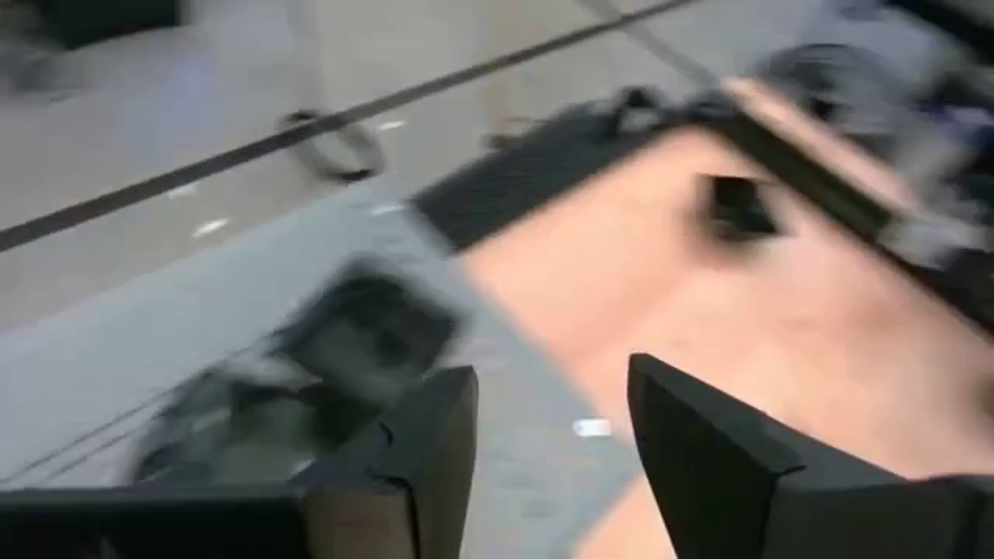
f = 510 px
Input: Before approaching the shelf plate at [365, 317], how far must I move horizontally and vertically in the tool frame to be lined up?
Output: Left: 7.6 cm, then down: 4.2 cm.
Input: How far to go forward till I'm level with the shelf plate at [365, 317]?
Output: About 12.5 cm.
